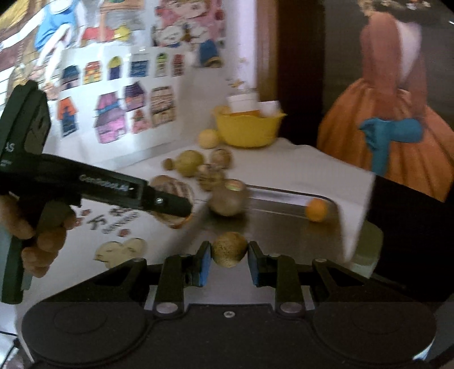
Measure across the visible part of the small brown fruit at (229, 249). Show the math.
Actual span ~ 2.2 cm
Endpoints: (216, 237), (241, 259)
Span in the image = sqrt((241 - 216)**2 + (259 - 237)**2) = 33 px
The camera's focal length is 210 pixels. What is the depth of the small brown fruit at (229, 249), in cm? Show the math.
Distance from the camera = focal length * actual span / span in the image = 210 * 2.2 / 33 = 14.0 cm
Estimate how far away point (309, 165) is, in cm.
48.4
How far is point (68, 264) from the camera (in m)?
0.208
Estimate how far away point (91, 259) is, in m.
0.223
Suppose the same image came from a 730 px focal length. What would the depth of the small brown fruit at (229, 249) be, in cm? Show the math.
Distance from the camera = focal length * actual span / span in the image = 730 * 2.2 / 33 = 48.7 cm
